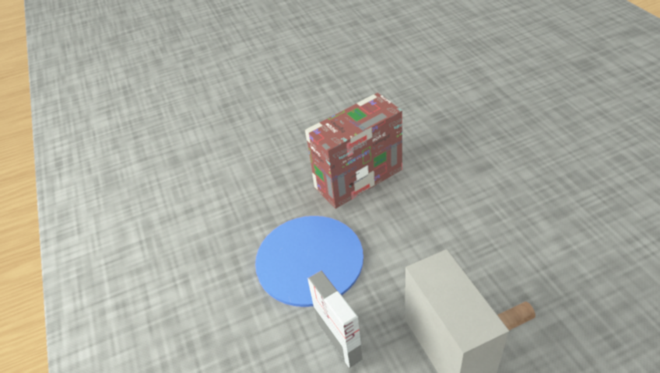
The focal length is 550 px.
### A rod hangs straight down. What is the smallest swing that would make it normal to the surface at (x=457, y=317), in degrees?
0

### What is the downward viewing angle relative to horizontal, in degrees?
46

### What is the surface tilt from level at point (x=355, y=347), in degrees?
90

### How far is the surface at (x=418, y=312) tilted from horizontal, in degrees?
90

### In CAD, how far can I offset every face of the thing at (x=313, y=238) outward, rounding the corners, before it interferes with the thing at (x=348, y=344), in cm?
1.1

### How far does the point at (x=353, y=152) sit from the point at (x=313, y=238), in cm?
8.1

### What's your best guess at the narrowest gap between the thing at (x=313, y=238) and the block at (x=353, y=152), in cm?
1.4

